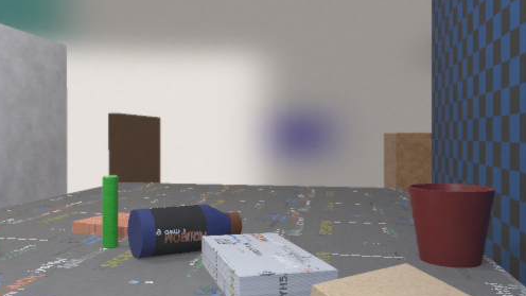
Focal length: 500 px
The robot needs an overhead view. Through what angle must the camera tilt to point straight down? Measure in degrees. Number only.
89
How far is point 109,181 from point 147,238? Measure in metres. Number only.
0.103
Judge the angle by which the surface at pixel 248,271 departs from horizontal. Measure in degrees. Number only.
2
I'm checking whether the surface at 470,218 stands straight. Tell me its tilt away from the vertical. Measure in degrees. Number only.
9
